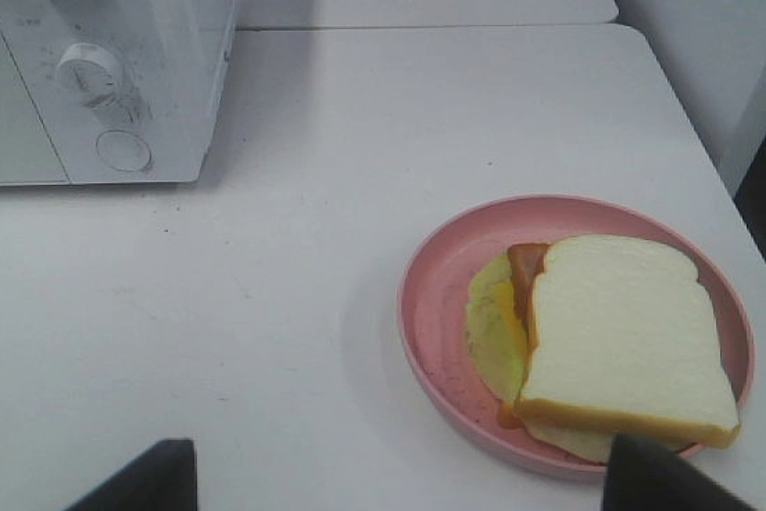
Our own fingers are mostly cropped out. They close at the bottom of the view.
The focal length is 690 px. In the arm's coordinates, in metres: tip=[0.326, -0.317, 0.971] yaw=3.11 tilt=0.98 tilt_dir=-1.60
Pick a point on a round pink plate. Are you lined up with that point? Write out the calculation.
Round pink plate: at (436, 313)
Where the gripper would land, going straight down: below the image
Gap right in the image ≈ 0.031 m
Gap up in the image ≈ 0.208 m
Image right, in the arm's axes = (cos(yaw), sin(yaw)) = (cos(3.11), sin(3.11)) = (-1.000, 0.032)
Image up, in the arm's axes = (-sin(yaw), cos(yaw)) = (-0.032, -1.000)
Move = gap right · image right + gap up · image up = 0.031 · (-1.000, 0.032) + 0.208 · (-0.032, -1.000) = (-0.038, -0.207) m
Goal = tip + move = (0.326, -0.317) + (-0.038, -0.207) = (0.288, -0.524) m
Length of the move = √((-0.038)² + (-0.207)²) = 0.210 m
Lined up (within 0.02 m)? 0.210 ≥ 0.02, so no
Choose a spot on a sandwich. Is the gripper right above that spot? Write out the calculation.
Sandwich: at (623, 339)
Where the gripper would land, going straight down: below the image
Gap right in the image ≈ 0.127 m
Gap up in the image ≈ 0.157 m
Image right, in the arm's axes = (cos(yaw), sin(yaw)) = (cos(3.11), sin(3.11)) = (-1.000, 0.032)
Image up, in the arm's axes = (-sin(yaw), cos(yaw)) = (-0.032, -1.000)
Move = gap right · image right + gap up · image up = 0.127 · (-1.000, 0.032) + 0.157 · (-0.032, -1.000) = (-0.132, -0.153) m
Goal = tip + move = (0.326, -0.317) + (-0.132, -0.153) = (0.194, -0.470) m
Length of the move = √((-0.132)² + (-0.153)²) = 0.202 m
Lined up (within 0.02 m)? 0.202 ≥ 0.02, so no
